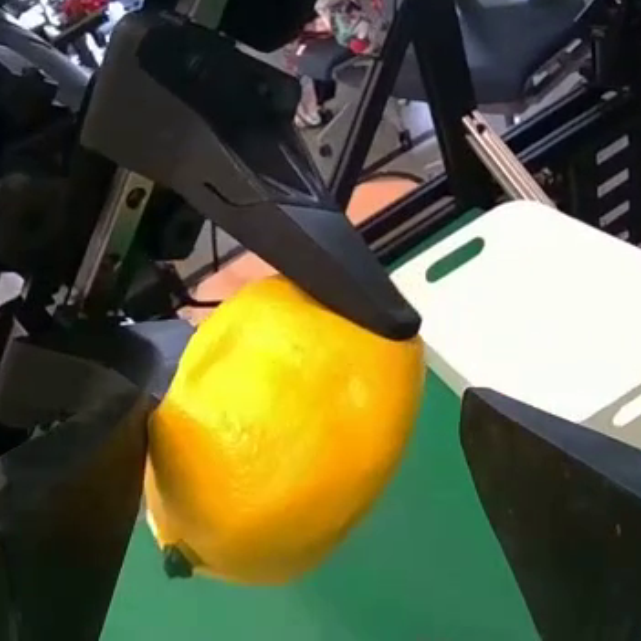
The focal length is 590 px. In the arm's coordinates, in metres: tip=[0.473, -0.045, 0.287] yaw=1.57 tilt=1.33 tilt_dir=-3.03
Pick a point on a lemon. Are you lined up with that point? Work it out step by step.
Lemon: at (283, 431)
Where the gripper would land, going straight down: (315, 422)
Gap right in the picture ≈ -0.003 m
Gap up in the picture ≈ -0.008 m
Picture right, in the arm's axes = (cos(yaw), sin(yaw)) = (cos(1.57), sin(1.57)) = (0.001, 1.000)
Picture up, in the arm's axes = (-sin(yaw), cos(yaw)) = (-1.000, 0.001)
Move = gap right · picture right + gap up · picture up = -0.003 · (0.001, 1.000) + (-0.008) · (-1.000, 0.001) = (0.008, -0.003) m
Target = tip + move = (0.473, -0.045) + (0.008, -0.003) = (0.481, -0.048) m
Distance to move = √(0.008² + (-0.003)²) = 0.009 m
Lined up (within 0.02 m)? 0.009 < 0.02, so yes
